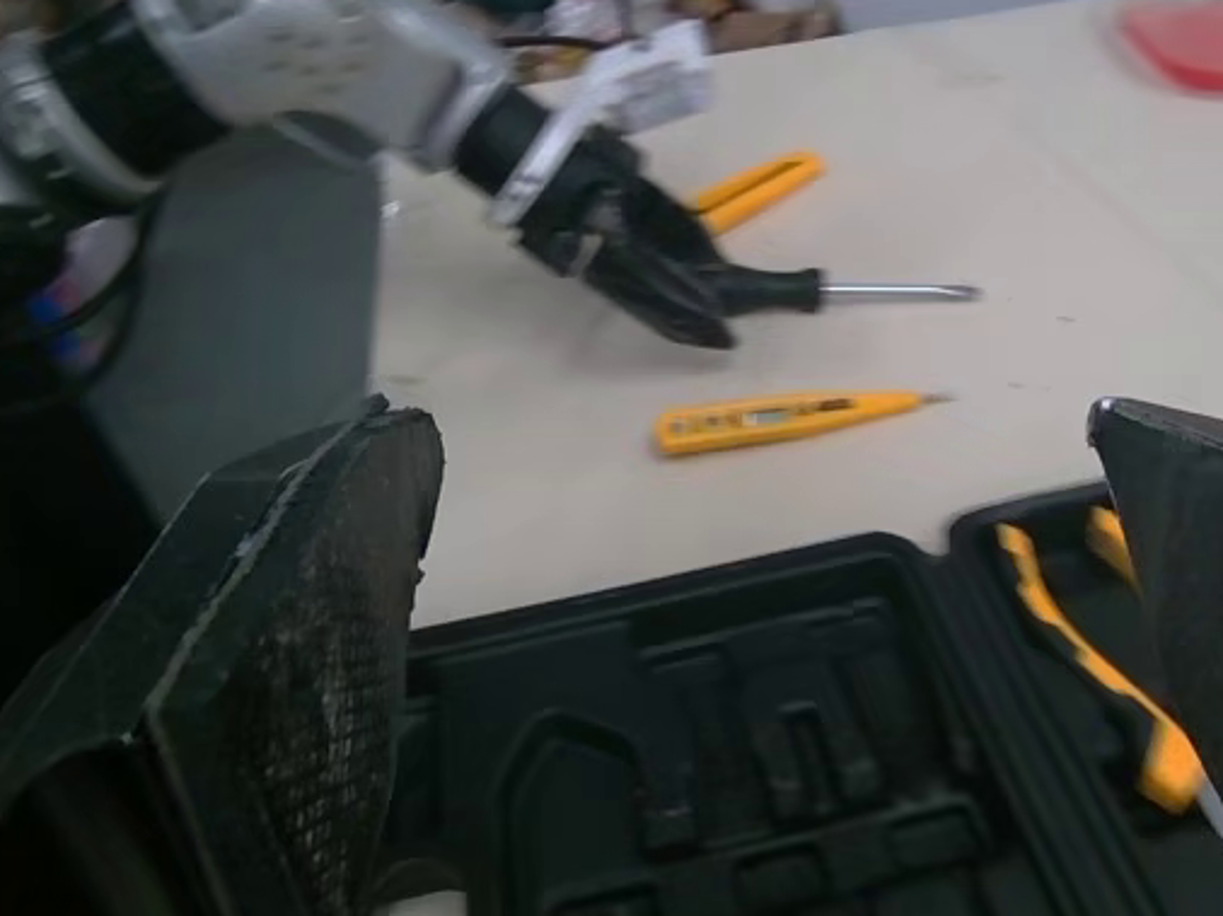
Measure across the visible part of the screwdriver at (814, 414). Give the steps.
Physical span ≈ 12.5 cm
Edges: (655, 434), (950, 397)
Apparent span = sqrt((950 - 655)^2 + (434 - 397)^2) = 297 px
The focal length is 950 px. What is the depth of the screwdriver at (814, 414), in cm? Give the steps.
Distance = focal length * physical span / apparent span = 950 * 12.5 / 297 = 40.0 cm
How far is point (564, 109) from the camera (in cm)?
38.3
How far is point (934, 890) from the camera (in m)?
0.232
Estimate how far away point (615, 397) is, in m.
0.411
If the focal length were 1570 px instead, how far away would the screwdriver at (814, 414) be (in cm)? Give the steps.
Distance = focal length * physical span / apparent span = 1570 * 12.5 / 297 = 66.1 cm
